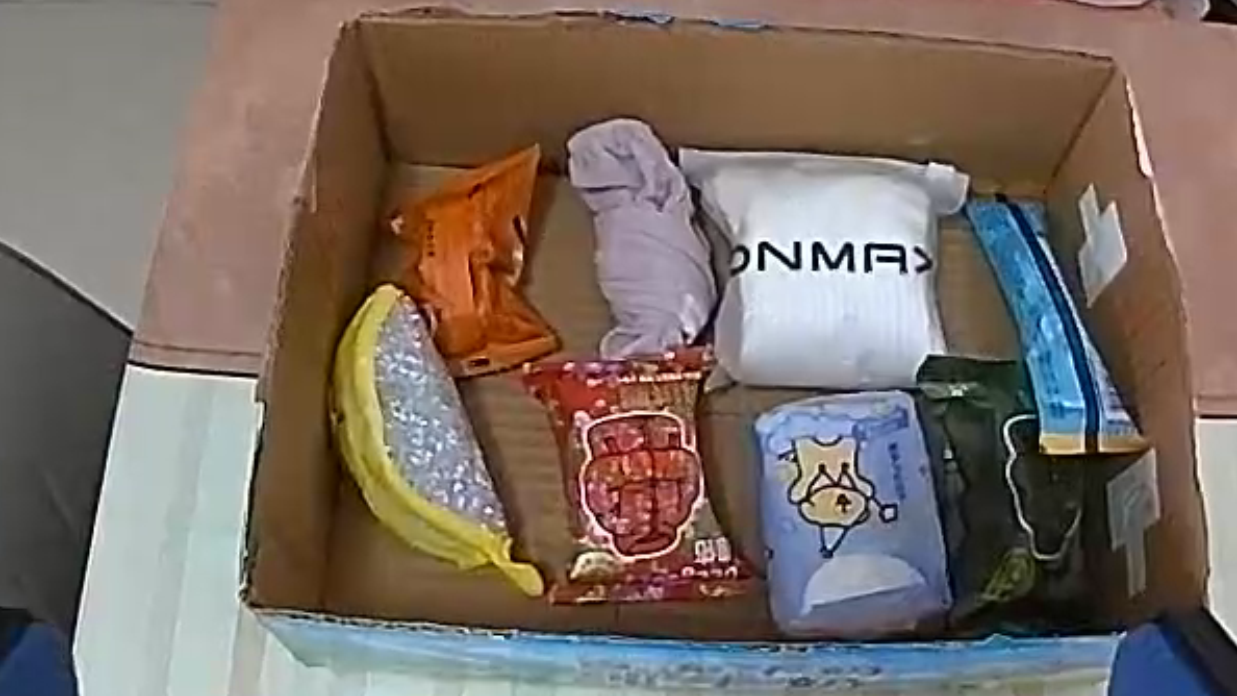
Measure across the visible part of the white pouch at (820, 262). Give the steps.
True size ≈ 9.9 cm
Edges: (814, 389), (825, 158)
Apparent size = sqrt((825 - 814)^2 + (389 - 158)^2) = 231 px
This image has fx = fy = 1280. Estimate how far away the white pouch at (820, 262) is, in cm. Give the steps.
Depth = focal length * true size / apparent size = 1280 * 9.9 / 231 = 54.9 cm
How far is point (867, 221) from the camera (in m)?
0.52
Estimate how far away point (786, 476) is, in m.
0.50
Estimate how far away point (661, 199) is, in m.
0.55
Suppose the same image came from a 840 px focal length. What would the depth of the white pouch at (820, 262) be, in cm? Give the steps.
Depth = focal length * true size / apparent size = 840 * 9.9 / 231 = 36.0 cm
